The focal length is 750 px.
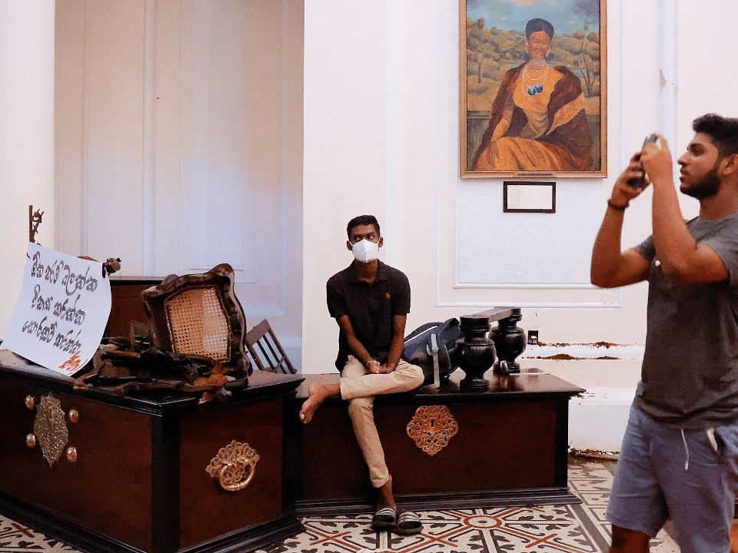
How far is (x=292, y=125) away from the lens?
706 cm

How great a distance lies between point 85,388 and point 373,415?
1488mm

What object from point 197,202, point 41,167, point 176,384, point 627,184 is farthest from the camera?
point 197,202

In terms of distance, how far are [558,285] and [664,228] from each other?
3.67 meters

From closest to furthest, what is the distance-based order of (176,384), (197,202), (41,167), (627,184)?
(627,184) < (176,384) < (41,167) < (197,202)

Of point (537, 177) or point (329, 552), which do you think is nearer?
point (329, 552)

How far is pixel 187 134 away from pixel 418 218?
2.80 metres

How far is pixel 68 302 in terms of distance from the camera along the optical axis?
145 inches

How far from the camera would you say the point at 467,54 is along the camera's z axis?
5423 mm

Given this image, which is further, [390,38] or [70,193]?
[70,193]

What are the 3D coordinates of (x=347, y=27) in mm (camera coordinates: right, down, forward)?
(-156, -1773, 5314)

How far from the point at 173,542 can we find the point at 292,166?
4.50 meters

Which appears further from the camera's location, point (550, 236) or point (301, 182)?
point (301, 182)

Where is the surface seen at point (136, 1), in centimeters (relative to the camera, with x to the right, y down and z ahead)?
(-221, -262, 707)

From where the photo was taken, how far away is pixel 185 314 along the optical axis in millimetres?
3394

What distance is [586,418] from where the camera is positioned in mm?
5340

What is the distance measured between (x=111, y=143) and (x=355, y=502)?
4.67 meters

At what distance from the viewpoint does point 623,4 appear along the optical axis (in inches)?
217

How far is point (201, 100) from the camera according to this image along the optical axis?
23.3 ft

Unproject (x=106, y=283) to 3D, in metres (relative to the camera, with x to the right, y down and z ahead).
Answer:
(-1.22, 0.03, 3.47)

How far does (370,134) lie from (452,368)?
1.88 meters

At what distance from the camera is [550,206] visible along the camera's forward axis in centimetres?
553

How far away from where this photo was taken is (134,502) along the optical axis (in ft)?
10.5
